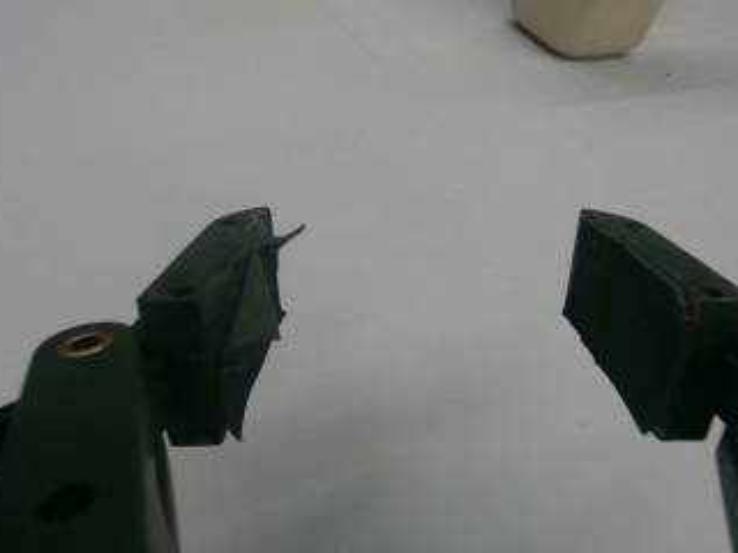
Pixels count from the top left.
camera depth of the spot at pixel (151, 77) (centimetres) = 25.2
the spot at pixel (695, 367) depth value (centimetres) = 7.6
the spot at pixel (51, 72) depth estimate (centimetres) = 24.4
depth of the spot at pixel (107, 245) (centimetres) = 17.6
